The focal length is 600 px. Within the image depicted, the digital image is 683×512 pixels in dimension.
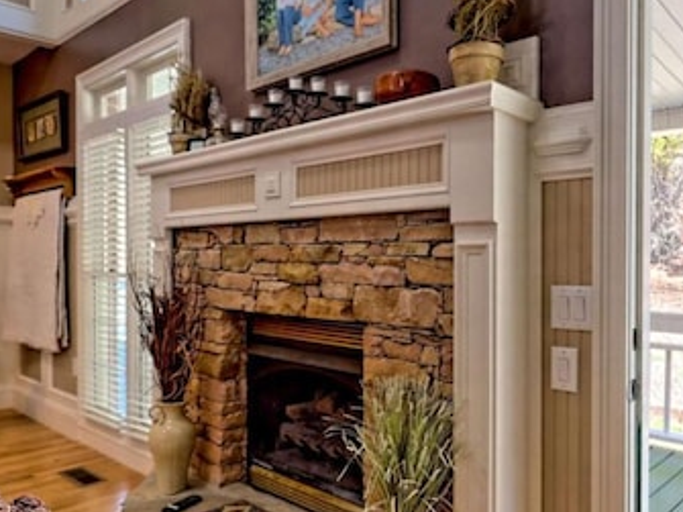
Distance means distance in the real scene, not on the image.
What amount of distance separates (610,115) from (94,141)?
3567 mm

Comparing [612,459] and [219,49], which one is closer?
[612,459]

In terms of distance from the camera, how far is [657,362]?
4045 mm

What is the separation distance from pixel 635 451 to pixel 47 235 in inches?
170

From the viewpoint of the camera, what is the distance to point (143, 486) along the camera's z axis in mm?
2914

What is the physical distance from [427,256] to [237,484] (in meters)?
1.58

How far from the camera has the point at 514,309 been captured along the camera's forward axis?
1845mm

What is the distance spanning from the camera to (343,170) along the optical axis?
2.23m

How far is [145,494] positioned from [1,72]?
166 inches

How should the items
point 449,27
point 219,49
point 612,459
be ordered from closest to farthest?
point 612,459 → point 449,27 → point 219,49

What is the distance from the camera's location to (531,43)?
1.91m

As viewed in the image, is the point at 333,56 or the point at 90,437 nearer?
the point at 333,56

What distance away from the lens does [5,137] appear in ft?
17.9

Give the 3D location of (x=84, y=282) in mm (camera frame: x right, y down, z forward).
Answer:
(-1747, 191, 4303)

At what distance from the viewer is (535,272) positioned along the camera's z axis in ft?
6.13

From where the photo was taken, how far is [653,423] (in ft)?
13.5

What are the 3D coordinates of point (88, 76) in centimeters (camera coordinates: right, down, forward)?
(-172, -122, 436)

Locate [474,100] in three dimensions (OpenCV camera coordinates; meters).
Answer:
(0.39, -0.45, 1.75)

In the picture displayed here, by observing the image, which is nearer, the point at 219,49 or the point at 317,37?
the point at 317,37

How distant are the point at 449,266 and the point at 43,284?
3754mm

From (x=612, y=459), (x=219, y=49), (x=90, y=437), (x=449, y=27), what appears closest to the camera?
(x=612, y=459)

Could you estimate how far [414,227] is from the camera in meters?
2.06

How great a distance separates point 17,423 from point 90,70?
275 cm
